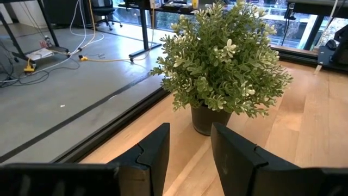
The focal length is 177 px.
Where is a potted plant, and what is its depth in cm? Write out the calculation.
Location: (223, 65)
Endpoints: (162, 86), (270, 47)
Apparent span = sqrt((270 - 162)^2 + (86 - 47)^2) = 115 px
Physical span: about 15.1 cm
Distance from the camera = focal length * physical span / apparent span = 177 * 15.1 / 115 = 23.2 cm
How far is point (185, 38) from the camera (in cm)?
22.3
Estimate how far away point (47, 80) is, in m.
2.174
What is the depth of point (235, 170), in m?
0.073
